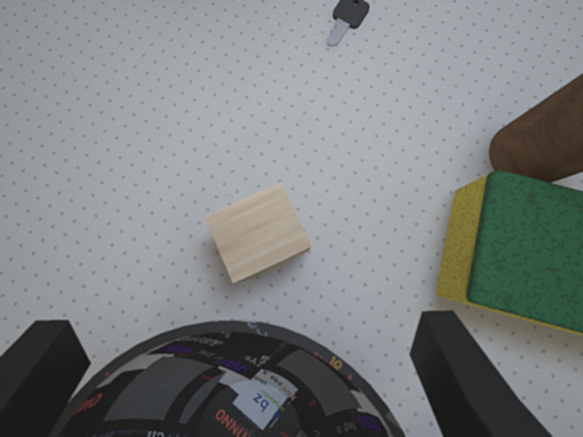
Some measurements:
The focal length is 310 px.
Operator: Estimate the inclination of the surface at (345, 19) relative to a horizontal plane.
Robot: 4 degrees.
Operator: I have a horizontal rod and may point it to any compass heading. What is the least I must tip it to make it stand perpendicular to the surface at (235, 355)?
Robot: 38 degrees.
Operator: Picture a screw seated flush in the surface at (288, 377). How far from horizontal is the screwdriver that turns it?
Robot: 42 degrees.
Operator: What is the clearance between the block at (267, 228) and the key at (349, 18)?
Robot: 10.3 centimetres.
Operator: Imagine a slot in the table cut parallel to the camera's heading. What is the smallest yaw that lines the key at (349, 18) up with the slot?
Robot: 33 degrees.
